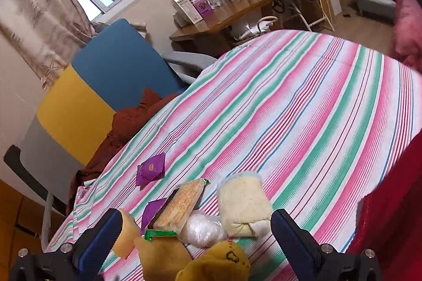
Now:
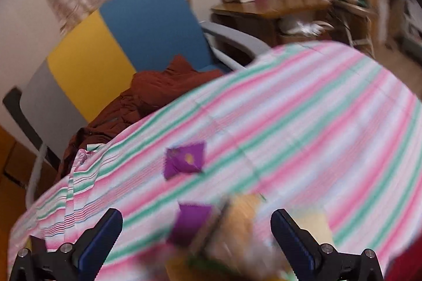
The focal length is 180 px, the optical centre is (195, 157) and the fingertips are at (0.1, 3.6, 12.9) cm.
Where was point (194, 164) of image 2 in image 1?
[156, 170]
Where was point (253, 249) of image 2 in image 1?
[199, 221]
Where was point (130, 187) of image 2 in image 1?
[117, 203]
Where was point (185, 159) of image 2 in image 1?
[149, 169]
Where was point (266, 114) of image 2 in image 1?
[207, 116]
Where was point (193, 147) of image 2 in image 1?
[154, 158]
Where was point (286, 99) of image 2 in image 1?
[223, 98]
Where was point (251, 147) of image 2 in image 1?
[197, 145]
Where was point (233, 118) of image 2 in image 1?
[183, 127]
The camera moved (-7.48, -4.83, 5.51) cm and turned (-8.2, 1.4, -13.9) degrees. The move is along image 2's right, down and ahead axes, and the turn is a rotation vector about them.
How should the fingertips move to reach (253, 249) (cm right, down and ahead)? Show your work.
In image 1: (199, 221)
Lens distortion: too large to triangulate
Estimated depth ≈ 14.5 cm
Right of the camera ≈ 5.4 cm
Down from the camera ≈ 8.6 cm
Offset = (right, down, depth) - fingertips = (5.4, 8.6, 14.5) - (0.1, 3.6, 12.9) = (5.3, 5.0, 1.6) cm
Between the fingers? no
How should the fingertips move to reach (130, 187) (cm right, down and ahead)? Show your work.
In image 1: (117, 203)
Lens distortion: significant, but it mostly cancels in the depth
With the camera's turn undone = (117, 203) rotated by (8.2, -1.4, 13.9) degrees = (108, 157)
Shift in y = 157 - 187 = -30 px
Pixels from centre = 157 - 157 = 0 px
Depth = (focal length × move down - pixels from centre × move ahead) / shift = (180 × (-4.83) - 0 × 5.51) / (-30) = (-869.4 - 0) / (-30) = -869.4 / (-30) = 29.0 cm
Right of the camera ≈ -11.2 cm
Down from the camera ≈ 5.2 cm
Offset = (right, down, depth) - fingertips = (-11.2, 5.2, 29.0) - (0.1, 3.6, 12.9) = (-11.3, 1.6, 16.1) cm
Between the fingers? no
